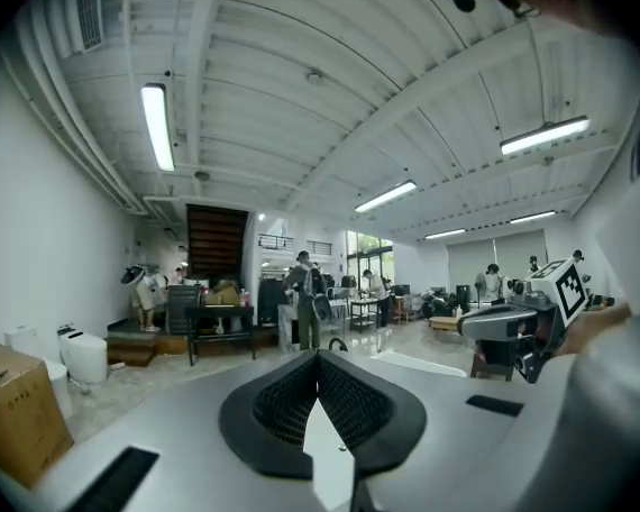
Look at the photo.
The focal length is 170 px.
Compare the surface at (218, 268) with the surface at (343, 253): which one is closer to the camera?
The surface at (218, 268)

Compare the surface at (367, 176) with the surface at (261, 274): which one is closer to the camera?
The surface at (367, 176)

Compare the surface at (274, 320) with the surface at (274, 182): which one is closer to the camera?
The surface at (274, 182)

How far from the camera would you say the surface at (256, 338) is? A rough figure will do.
Approx. 290 cm

